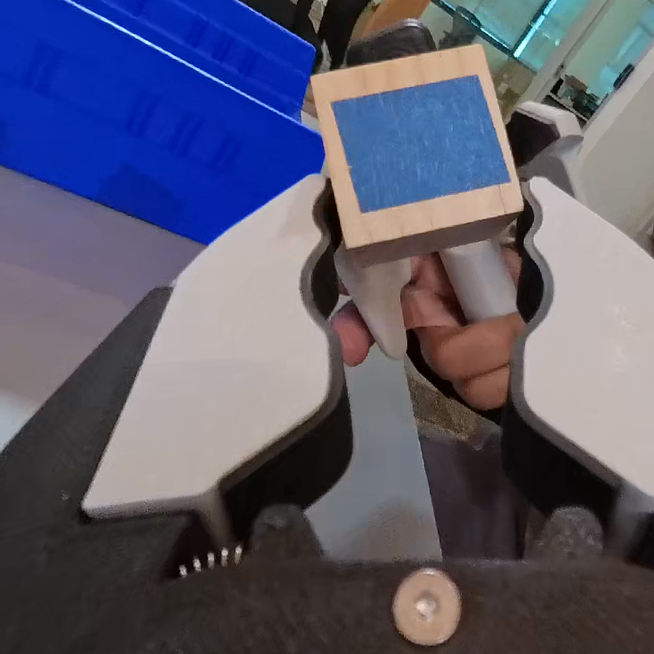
Depth reading at the wooden cube at (423,158)? Use a full sentence. -> The wooden cube at (423,158) appears at a camera distance of 11.2 cm.
Quick one: depth of pixel (34,444)? Use a full sentence. -> Pixel (34,444) sits 8.0 cm from the camera.
How far is pixel (205,475) from me, looking through this camera? Use a full sentence. -> Seen from the camera, pixel (205,475) lies at a depth of 7.3 cm.
Is it more than 7 cm from the camera to pixel (338,140)? Write 1 for yes and 0 for no. -> 1
Estimate how far from the lens pixel (144,184) is. Use a full sentence. -> The camera's distance to pixel (144,184) comes out to 33.2 cm.
At what distance from the camera does pixel (236,636) appear? Use a full sentence. -> In camera coordinates, pixel (236,636) has a depth of 5.6 cm.
